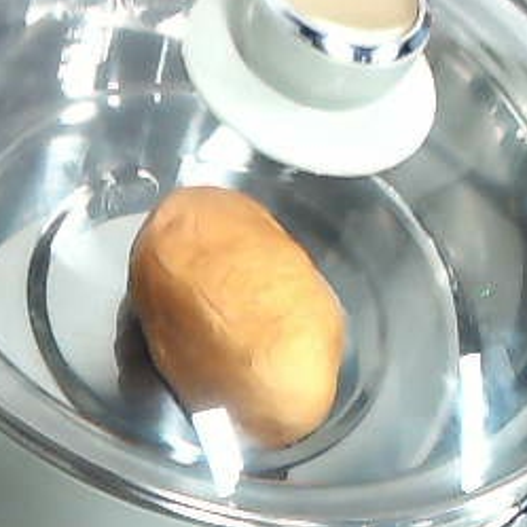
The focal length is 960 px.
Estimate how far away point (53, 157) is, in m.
0.356
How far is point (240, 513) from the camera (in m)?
0.221
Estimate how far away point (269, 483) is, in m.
0.231
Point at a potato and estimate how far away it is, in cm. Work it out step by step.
Location: (235, 305)
Edges: (157, 206), (314, 426)
Size in pixels = √((314 - 157)² + (426 - 206)²) = 270 px
True size ≈ 8.7 cm
Distance = focal length × true size / size in pixels = 960 × 8.7 / 270 = 30.9 cm
